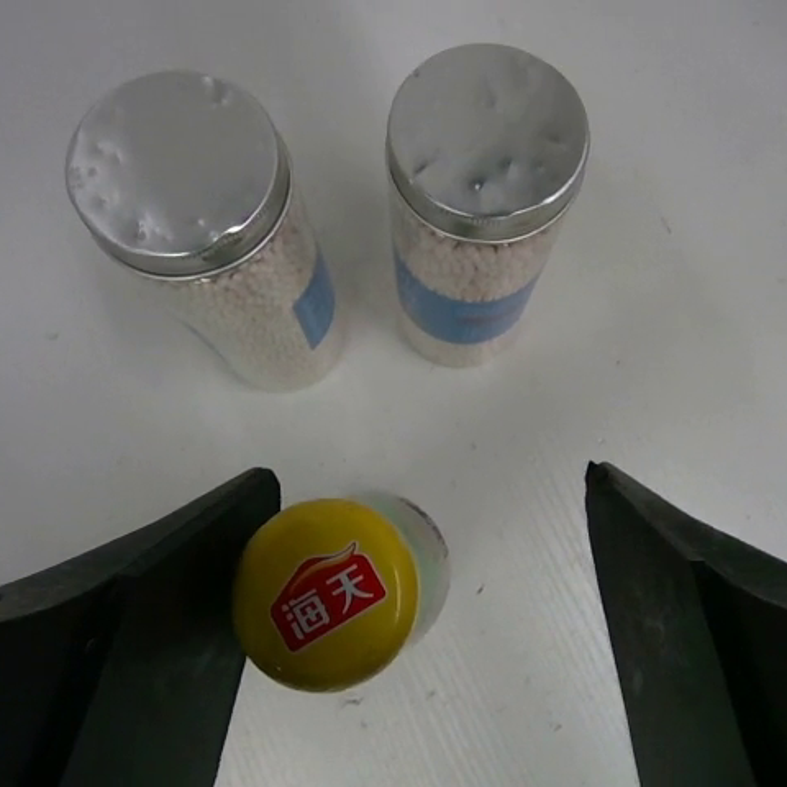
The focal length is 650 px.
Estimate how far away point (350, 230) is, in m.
0.330
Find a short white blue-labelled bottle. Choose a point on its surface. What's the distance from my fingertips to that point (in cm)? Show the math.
Where the fingertips would meet: at (431, 482), depth ≈ 14.9 cm
Short white blue-labelled bottle: at (179, 179), depth ≈ 16.9 cm
Ahead = object depth − fingertip depth = 16.9 − 14.9 = 2.0 cm
Right of the fingertips ≈ -6.7 cm
Down from the fingertips ≈ -7.7 cm
Straight-line distance = √(ahead² + right² + down²) = √(2.0² + (-6.7)² + (-7.7)²) = 10.4 cm
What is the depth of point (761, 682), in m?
0.065
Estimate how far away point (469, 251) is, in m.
0.192
